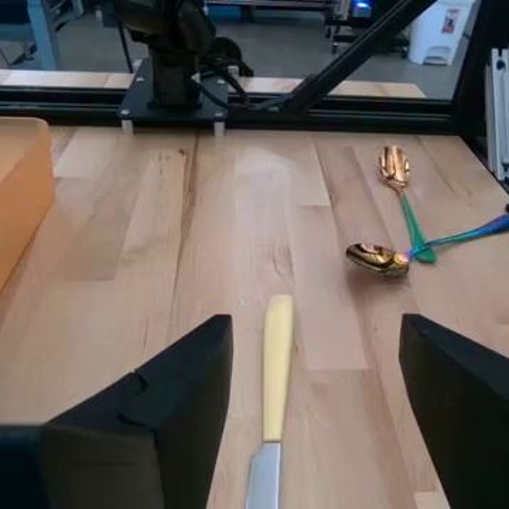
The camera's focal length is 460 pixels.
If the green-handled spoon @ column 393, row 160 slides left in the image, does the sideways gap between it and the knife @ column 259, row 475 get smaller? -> yes
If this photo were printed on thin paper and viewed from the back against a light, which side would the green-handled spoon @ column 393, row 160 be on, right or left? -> left
